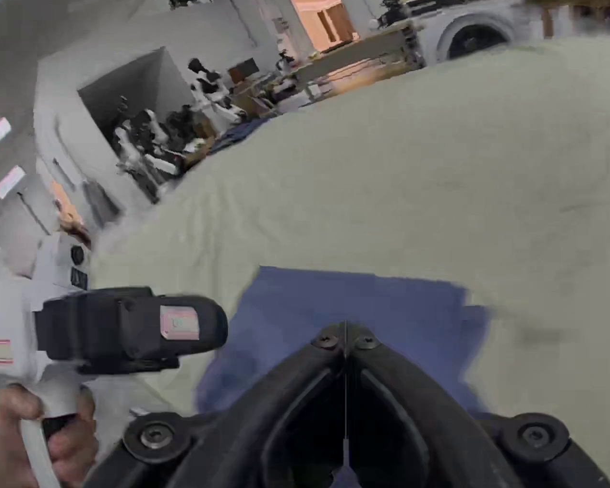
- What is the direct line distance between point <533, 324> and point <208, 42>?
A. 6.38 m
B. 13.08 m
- A.
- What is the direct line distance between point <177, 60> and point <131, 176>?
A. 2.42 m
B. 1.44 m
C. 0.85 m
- A.
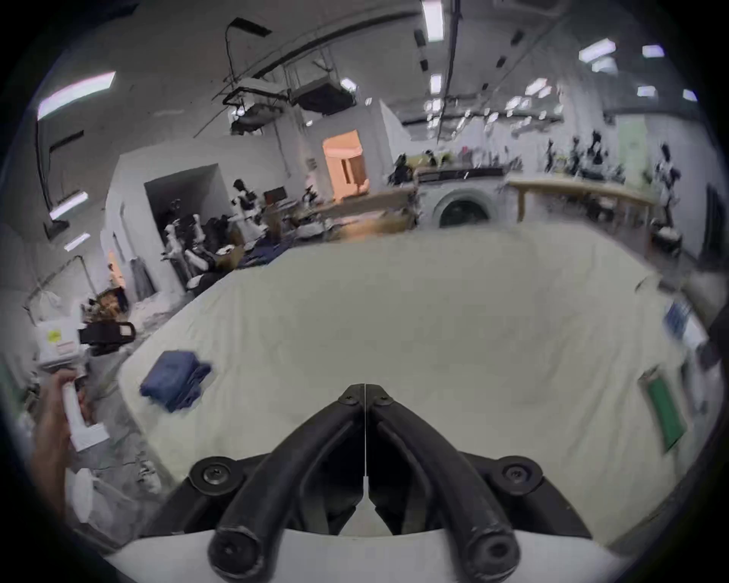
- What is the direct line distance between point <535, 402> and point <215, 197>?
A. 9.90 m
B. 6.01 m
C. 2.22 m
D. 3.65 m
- B.
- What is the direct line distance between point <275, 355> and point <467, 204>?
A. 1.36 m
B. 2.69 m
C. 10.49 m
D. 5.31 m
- A.
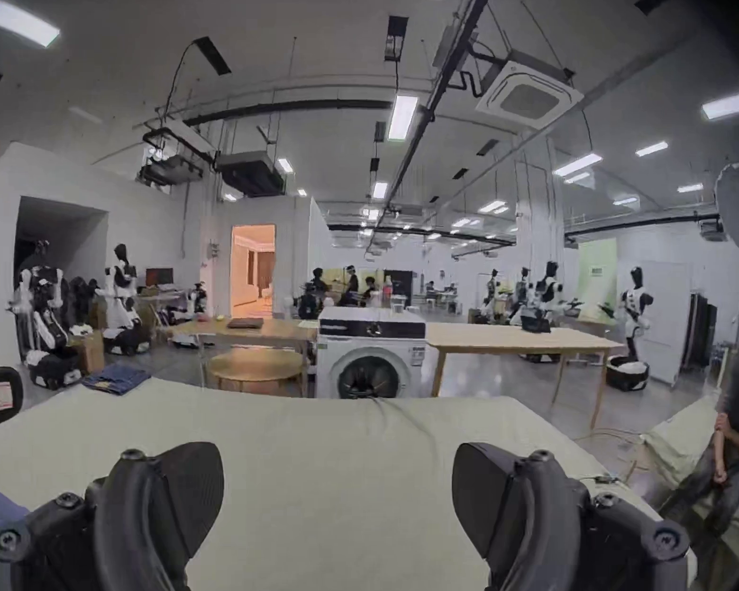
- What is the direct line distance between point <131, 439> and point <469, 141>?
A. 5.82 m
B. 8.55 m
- B.
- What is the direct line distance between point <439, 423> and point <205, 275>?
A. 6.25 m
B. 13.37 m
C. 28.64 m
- A.
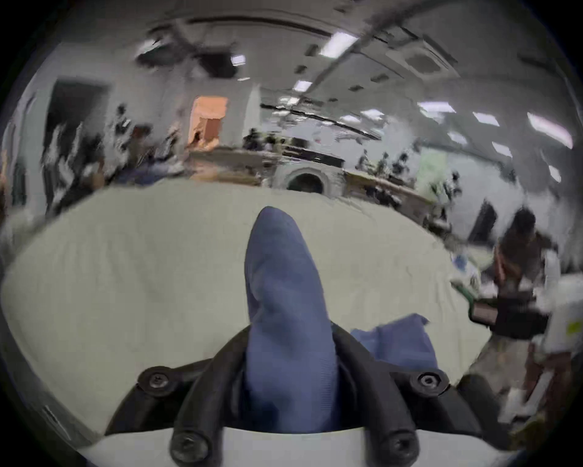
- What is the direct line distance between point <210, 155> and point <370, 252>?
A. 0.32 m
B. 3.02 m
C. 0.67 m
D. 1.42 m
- D.
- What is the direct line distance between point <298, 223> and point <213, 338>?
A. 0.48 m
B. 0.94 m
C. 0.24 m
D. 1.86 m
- A.
